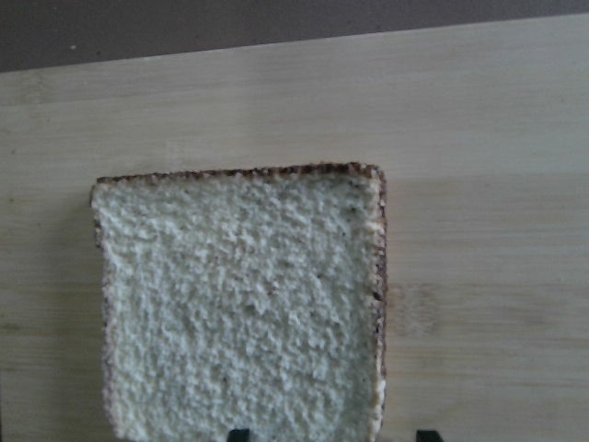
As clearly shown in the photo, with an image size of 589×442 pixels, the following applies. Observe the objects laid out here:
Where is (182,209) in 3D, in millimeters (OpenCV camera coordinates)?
(-42, -4, 157)

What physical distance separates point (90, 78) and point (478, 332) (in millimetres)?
183

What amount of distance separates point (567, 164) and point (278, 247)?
0.105 m

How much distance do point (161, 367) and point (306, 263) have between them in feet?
0.224

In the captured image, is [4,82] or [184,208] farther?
[4,82]

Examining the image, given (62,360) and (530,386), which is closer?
(530,386)

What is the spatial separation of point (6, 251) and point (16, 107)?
0.063 m

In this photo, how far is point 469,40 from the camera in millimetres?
154

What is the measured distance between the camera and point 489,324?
15.2 cm

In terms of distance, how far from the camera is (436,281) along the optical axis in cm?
15.5

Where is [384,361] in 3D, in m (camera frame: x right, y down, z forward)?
(0.032, 0.051, 0.154)

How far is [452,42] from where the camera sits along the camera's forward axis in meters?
0.155

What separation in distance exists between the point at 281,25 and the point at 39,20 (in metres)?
0.114

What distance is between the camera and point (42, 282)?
0.182m

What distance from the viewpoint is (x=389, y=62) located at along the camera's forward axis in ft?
0.521

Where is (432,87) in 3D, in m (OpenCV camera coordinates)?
(0.050, -0.049, 0.156)

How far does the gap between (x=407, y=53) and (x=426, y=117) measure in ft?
0.082

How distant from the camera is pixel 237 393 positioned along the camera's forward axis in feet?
0.512

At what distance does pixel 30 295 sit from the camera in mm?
183

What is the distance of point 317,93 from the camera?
0.163 meters
